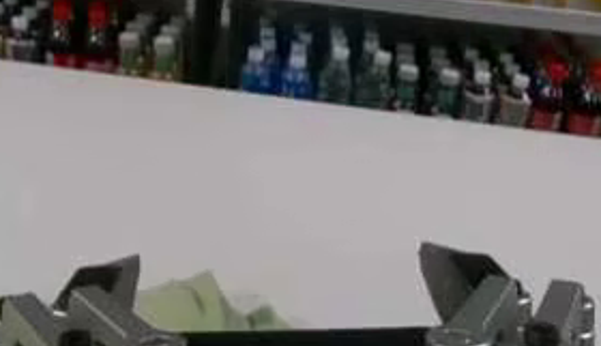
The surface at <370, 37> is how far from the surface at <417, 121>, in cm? 85.8cm
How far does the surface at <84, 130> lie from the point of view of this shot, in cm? 54.2cm
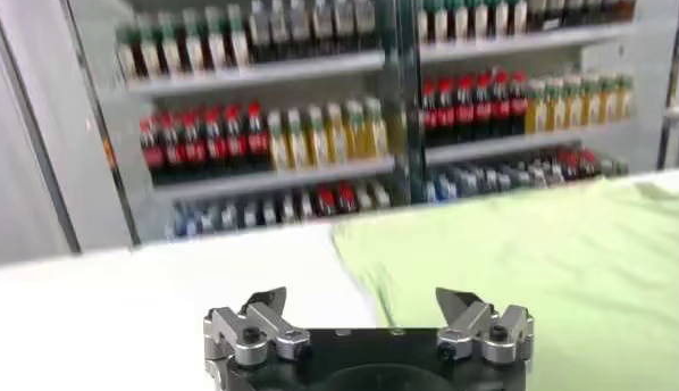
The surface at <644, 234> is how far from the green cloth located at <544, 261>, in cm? 15.7cm
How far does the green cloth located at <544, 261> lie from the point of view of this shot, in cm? 44.9cm
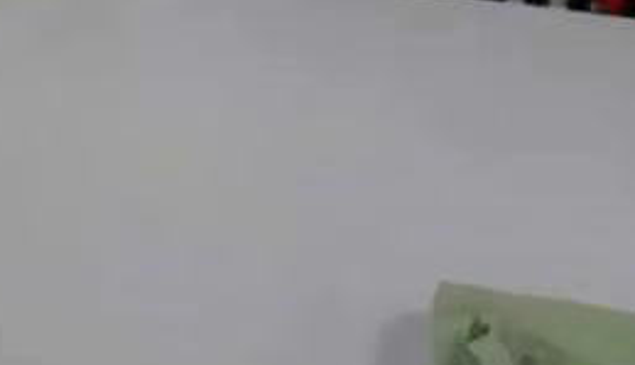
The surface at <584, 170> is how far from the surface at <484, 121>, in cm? 6.6cm
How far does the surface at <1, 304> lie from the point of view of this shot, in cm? 30.1cm
